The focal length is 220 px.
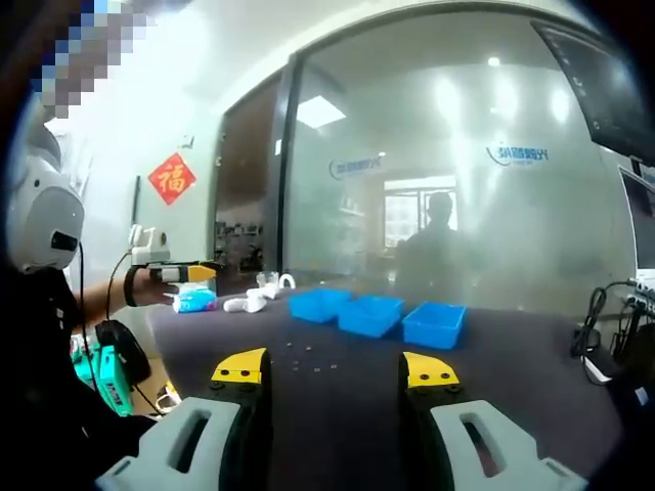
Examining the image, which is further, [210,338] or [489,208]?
[489,208]

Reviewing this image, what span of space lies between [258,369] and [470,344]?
44.3 cm

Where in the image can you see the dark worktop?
[512, 378]

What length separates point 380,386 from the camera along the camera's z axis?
265 millimetres

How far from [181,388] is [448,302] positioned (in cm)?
74.9

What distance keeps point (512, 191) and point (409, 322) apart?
0.543m

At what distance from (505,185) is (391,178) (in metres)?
0.414

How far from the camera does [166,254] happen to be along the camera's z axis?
11.90 inches

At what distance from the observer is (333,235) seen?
906mm

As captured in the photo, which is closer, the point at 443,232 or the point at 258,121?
the point at 443,232

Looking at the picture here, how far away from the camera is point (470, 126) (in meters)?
0.564

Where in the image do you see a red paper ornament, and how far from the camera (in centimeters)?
(172, 177), 127.8 centimeters

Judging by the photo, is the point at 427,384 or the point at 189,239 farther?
the point at 189,239

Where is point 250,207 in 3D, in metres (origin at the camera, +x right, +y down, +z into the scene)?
(-0.597, -0.299, 1.357)

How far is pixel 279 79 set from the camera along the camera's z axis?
3.802 ft

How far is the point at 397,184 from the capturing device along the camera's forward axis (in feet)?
2.419

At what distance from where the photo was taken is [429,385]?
0.069 metres

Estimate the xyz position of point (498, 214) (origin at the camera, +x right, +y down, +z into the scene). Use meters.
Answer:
(0.510, -0.118, 0.546)

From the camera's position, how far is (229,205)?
1.506 meters
